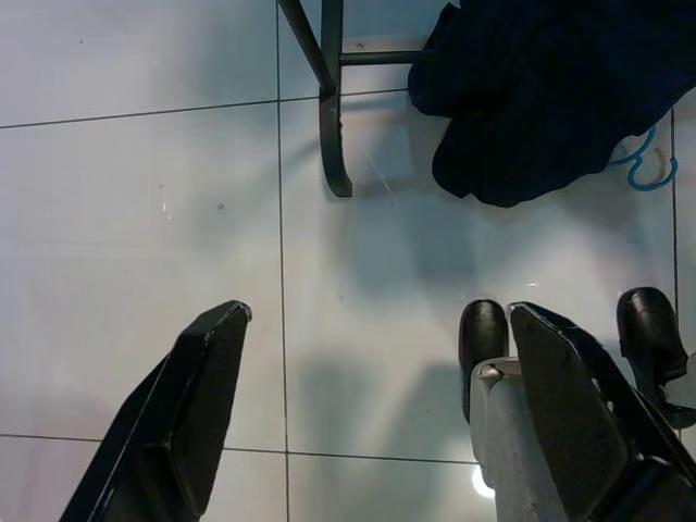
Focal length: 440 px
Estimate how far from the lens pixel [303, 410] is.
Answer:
0.674 m
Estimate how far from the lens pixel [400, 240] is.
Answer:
0.636 m
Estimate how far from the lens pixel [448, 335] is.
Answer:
0.627 m
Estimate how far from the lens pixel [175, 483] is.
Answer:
0.072 m
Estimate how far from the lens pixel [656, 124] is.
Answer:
0.561 m
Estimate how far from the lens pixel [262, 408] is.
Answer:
0.688 m
